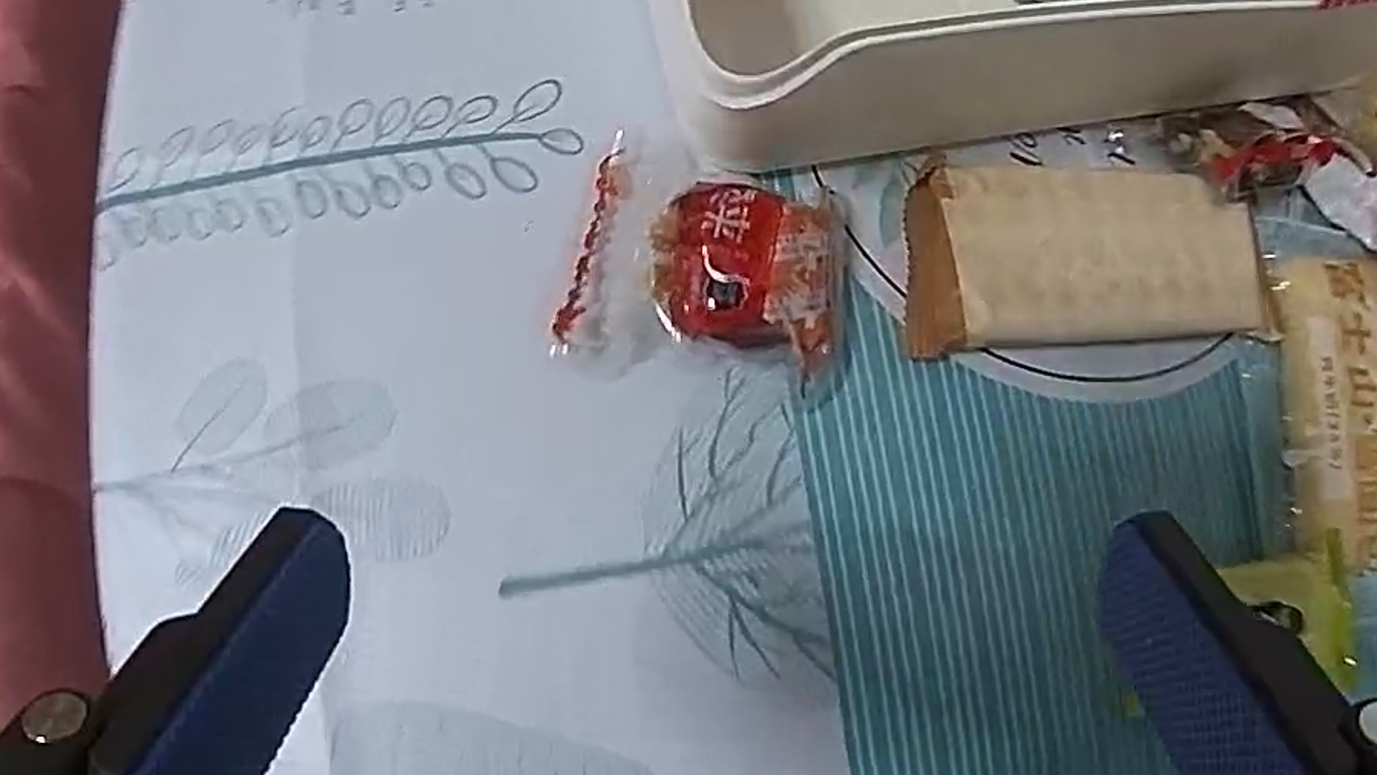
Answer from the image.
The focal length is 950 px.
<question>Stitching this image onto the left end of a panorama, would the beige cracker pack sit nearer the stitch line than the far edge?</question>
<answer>yes</answer>
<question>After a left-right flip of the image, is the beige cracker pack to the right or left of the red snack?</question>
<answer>left</answer>
